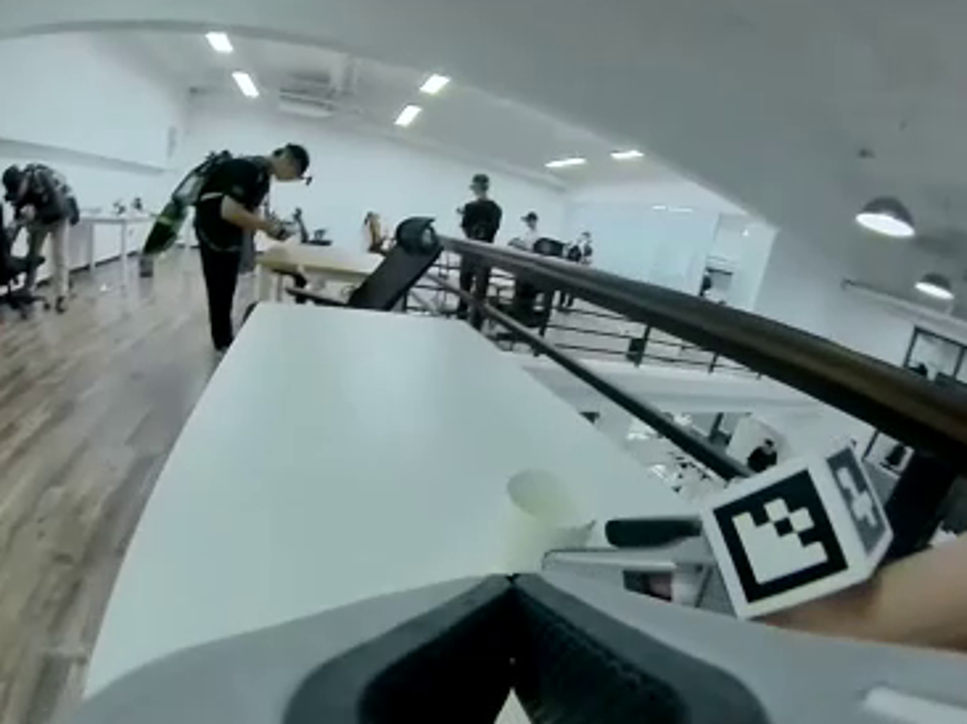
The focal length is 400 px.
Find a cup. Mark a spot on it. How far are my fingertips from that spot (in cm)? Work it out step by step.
Where the fingertips would meet: at (536, 570), depth ≈ 11.0 cm
Cup: at (550, 527), depth ≈ 28.7 cm
Forward = object depth - fingertip depth = 28.7 - 11.0 = 17.7 cm
Right of the fingertips ≈ 2.3 cm
Down from the fingertips ≈ 5.1 cm
Total distance = sqrt(forward^2 + right^2 + down^2) = sqrt(17.7^2 + 2.3^2 + 5.1^2) = 18.6 cm
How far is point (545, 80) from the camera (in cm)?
261.1
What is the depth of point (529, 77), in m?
2.570
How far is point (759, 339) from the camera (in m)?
0.508
